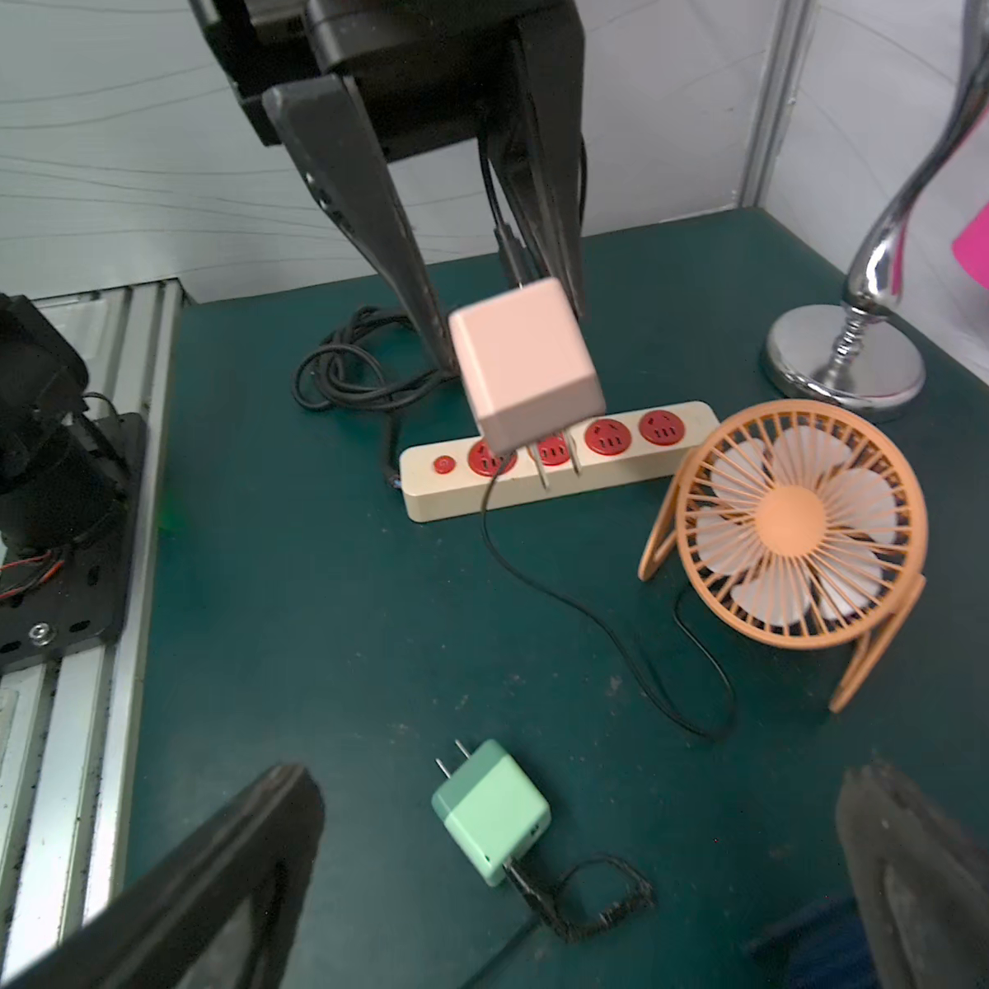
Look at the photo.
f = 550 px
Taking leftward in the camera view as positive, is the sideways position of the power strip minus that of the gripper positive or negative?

negative

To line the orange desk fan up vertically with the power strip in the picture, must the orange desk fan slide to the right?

no

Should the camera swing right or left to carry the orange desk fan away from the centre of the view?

left

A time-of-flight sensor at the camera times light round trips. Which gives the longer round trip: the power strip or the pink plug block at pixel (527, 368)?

the power strip

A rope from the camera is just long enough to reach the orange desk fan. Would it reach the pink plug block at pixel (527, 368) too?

yes

